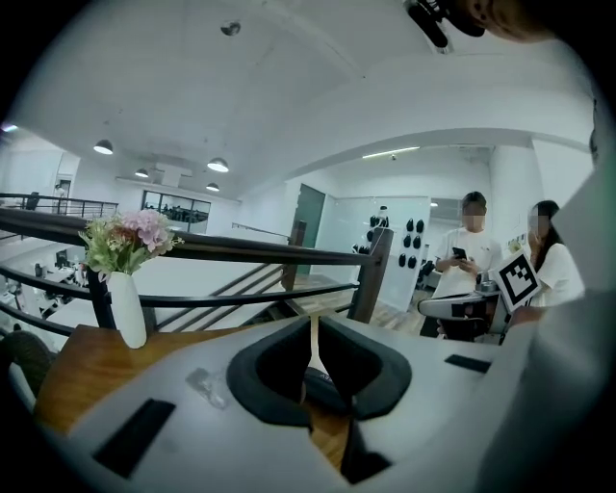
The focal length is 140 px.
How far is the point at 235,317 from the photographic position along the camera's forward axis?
1776mm

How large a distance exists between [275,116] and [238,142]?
1567 mm

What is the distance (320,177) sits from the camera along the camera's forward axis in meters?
3.668

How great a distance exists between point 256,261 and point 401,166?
369.7cm

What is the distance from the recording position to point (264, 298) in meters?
0.581

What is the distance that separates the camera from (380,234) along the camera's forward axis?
1.198 metres

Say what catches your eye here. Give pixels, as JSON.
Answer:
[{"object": "case", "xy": [322, 386]}]

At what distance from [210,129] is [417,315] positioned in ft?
20.329

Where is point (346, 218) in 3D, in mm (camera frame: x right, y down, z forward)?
(945, -763, 3845)

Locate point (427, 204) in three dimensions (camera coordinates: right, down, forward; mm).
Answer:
(2307, -824, 2373)

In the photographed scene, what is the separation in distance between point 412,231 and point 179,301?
331.8 centimetres

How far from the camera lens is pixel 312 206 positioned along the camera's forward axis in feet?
12.259

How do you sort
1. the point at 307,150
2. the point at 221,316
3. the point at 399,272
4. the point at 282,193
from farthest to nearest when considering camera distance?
the point at 282,193
the point at 399,272
the point at 307,150
the point at 221,316

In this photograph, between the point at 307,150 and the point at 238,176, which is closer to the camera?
the point at 307,150

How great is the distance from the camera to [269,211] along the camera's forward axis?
145.22 inches

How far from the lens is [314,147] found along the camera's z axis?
1.947m

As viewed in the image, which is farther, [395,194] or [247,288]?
[395,194]

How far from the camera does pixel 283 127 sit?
8.872ft
